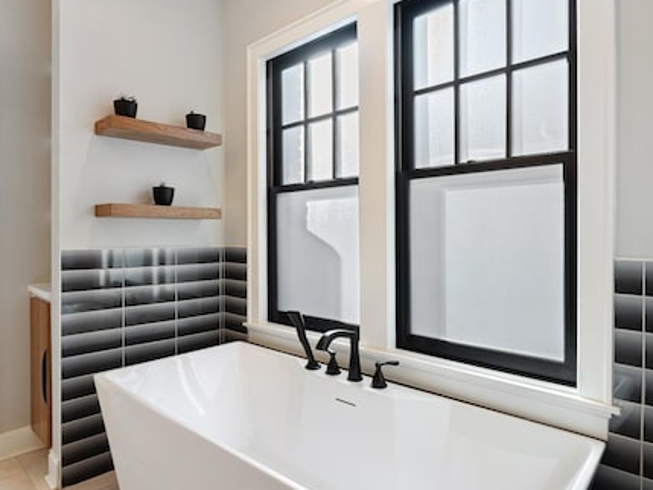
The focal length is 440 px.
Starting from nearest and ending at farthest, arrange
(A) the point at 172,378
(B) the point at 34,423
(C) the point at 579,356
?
(C) the point at 579,356
(A) the point at 172,378
(B) the point at 34,423

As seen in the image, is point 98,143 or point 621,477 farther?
point 98,143

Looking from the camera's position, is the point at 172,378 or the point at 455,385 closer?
the point at 455,385

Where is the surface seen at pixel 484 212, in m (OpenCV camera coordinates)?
(0.61, -0.13, 1.75)

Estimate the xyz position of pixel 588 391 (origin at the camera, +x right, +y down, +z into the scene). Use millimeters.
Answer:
(815, 459, 1459)

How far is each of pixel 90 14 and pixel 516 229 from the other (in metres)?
2.29

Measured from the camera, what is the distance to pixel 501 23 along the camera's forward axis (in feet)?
5.63

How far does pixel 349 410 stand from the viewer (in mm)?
1856

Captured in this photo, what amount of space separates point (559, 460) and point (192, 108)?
96.3 inches

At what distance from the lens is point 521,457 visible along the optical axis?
1.44 meters

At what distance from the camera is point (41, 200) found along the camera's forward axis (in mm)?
2516

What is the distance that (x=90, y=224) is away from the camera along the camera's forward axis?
7.17ft

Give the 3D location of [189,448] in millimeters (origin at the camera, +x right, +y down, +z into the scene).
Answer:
(-438, 641, 1374)

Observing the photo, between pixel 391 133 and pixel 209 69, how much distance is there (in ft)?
4.69

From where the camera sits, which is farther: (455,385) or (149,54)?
(149,54)

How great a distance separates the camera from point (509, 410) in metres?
1.63

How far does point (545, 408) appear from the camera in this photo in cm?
155

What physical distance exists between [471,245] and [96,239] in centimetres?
183

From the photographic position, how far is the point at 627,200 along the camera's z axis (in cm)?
140

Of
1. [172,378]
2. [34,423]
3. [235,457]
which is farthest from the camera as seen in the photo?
[34,423]

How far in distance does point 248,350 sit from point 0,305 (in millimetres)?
1452

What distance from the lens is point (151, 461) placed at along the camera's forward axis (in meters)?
1.58

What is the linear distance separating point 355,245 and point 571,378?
1.04m
